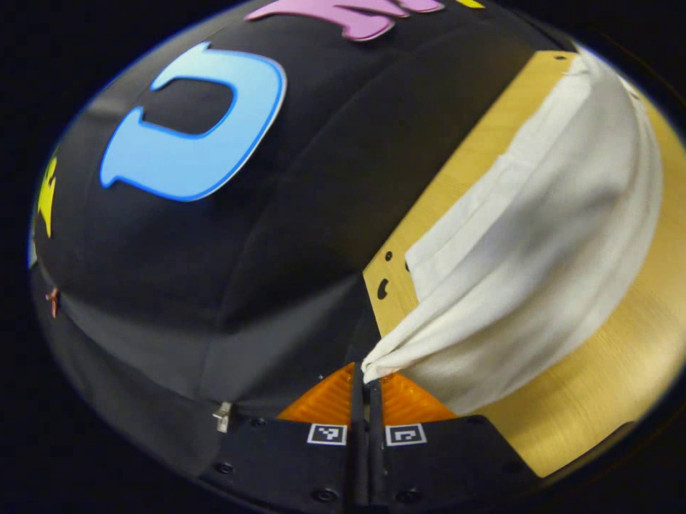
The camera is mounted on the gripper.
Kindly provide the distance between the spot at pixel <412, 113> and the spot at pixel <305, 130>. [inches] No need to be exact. roughly 7 inches
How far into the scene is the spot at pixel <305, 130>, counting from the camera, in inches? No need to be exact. roughly 11 inches
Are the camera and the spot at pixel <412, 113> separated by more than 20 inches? no
